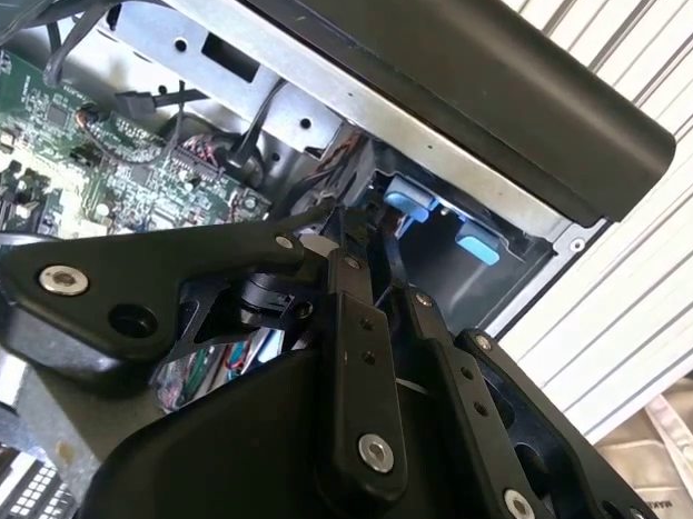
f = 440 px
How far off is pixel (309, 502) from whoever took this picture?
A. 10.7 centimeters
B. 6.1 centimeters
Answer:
B.
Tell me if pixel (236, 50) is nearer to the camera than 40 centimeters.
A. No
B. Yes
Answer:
B.
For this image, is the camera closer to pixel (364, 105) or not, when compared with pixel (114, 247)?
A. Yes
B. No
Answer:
B.
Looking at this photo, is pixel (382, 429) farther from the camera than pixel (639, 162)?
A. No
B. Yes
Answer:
A.
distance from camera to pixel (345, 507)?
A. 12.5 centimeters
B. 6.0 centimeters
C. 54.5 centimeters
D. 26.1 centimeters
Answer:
B.
